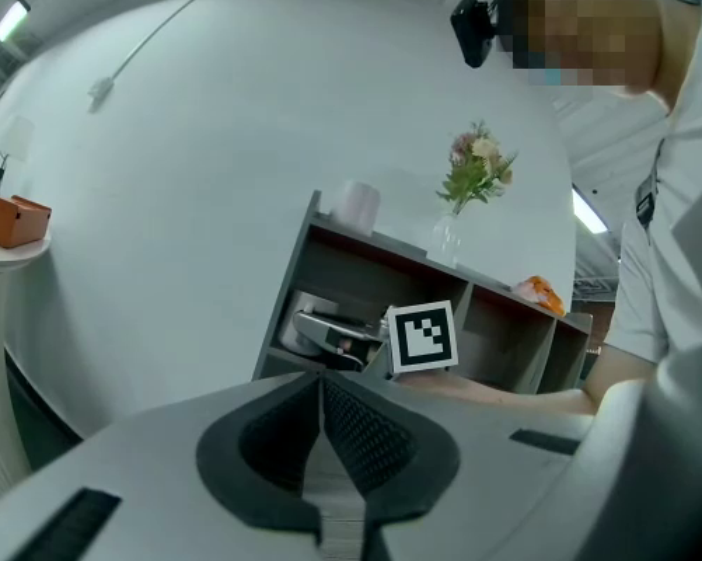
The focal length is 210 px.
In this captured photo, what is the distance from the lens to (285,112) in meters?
0.463

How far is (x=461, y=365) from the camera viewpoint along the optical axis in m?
0.507

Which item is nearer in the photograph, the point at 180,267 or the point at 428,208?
the point at 180,267

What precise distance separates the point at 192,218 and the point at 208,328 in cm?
27.5

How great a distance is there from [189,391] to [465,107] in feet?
3.923

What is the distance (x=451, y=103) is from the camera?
0.552 metres

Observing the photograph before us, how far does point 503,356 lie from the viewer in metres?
0.536

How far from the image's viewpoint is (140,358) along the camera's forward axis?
0.382 metres

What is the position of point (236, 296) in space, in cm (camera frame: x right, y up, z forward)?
(-25.6, -4.0, 43.3)

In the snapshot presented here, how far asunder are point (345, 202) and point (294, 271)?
0.489 feet

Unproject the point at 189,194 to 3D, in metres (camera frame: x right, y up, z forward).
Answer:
(-0.406, 0.216, 0.418)

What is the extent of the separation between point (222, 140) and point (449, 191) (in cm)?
58.5

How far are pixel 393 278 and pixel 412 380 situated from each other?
0.964ft

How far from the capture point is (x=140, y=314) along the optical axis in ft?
1.270

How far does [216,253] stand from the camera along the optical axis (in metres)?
0.428

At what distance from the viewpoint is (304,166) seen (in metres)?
0.466

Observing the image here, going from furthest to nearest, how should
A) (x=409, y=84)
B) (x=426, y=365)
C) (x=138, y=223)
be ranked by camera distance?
(x=409, y=84) > (x=138, y=223) > (x=426, y=365)

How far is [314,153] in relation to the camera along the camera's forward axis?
1.545 ft

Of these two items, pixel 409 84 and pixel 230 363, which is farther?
pixel 409 84

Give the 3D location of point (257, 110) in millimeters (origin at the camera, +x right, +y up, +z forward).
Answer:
(-255, 482, 451)

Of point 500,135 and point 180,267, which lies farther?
point 500,135

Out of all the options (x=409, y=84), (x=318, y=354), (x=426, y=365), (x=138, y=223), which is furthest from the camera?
(x=409, y=84)

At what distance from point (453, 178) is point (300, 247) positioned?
34.6 centimetres
